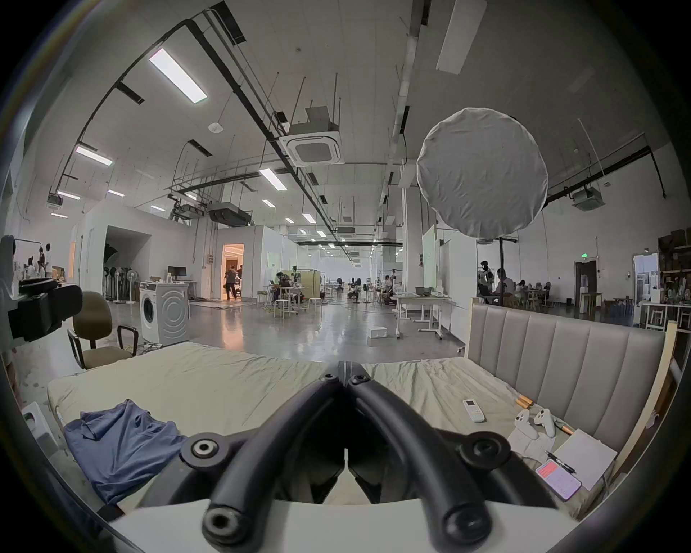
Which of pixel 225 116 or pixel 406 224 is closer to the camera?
pixel 225 116

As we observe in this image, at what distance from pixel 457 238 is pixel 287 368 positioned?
10.780ft

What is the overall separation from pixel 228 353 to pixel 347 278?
6.872m

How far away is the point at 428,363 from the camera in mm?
1082

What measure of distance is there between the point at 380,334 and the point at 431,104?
5318 mm

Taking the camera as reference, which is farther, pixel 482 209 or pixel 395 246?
pixel 395 246

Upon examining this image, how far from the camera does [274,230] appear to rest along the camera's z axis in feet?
26.001

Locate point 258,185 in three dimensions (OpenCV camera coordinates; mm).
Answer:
(-3410, -3554, 7049)

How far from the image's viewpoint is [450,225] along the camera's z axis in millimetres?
1279

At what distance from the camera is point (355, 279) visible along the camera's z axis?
7.734 meters

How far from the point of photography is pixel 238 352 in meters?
1.157

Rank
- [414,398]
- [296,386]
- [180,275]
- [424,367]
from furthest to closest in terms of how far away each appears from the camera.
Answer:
[180,275] > [424,367] > [296,386] > [414,398]

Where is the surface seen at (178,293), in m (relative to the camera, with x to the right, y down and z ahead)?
(-2.309, 0.233, 2.193)

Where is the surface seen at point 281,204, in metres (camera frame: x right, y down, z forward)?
(-2.690, -3.041, 7.989)

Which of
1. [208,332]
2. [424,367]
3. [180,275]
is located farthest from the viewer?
[180,275]

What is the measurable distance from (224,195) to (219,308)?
457.3 cm

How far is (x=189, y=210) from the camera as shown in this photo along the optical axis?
591.8 centimetres

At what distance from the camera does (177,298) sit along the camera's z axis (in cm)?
218.7

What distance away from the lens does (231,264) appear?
23.905ft

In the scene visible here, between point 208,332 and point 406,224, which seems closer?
point 208,332

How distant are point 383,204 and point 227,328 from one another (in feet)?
22.984

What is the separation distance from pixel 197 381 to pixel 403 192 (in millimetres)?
7006

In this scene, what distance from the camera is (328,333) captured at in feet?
12.301
